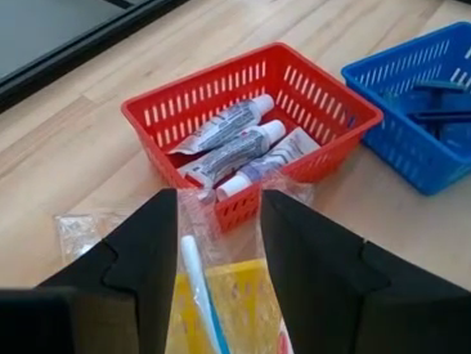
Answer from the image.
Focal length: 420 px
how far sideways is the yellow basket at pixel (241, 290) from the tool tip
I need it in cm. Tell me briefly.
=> For the yellow basket at pixel (241, 290): 1.7 centimeters right.
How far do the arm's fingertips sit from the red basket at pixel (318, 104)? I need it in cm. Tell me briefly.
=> About 24.0 centimeters.
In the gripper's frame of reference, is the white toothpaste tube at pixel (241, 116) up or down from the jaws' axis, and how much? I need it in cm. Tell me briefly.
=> Go 4.1 centimeters down.
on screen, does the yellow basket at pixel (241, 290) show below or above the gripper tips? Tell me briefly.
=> The yellow basket at pixel (241, 290) appears below the gripper tips in the 2D image.
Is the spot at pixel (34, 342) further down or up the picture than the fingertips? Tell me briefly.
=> The spot at pixel (34, 342) is further down in the picture.
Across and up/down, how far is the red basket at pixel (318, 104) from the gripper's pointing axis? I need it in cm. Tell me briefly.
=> It's 9.4 centimeters right and 3.1 centimeters down.
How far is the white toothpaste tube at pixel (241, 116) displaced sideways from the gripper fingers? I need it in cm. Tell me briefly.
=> Close to 3.5 centimeters right.
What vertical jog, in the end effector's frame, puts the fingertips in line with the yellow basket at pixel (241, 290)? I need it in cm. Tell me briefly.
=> Approximately 8.2 centimeters down.
